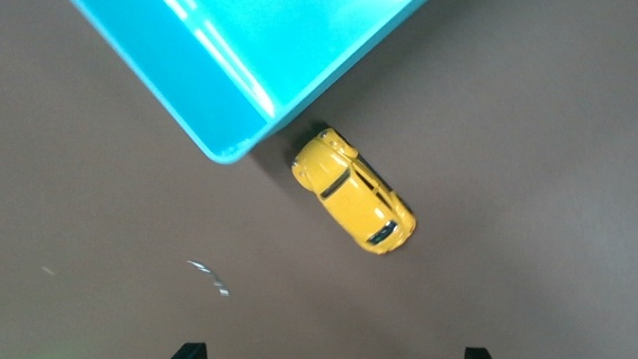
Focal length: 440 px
* **object length the car located at <329, 167>:** 104mm
* **true width of the car located at <329, 167>:** 47mm
* **the car located at <329, 167> range from camera:** 319mm
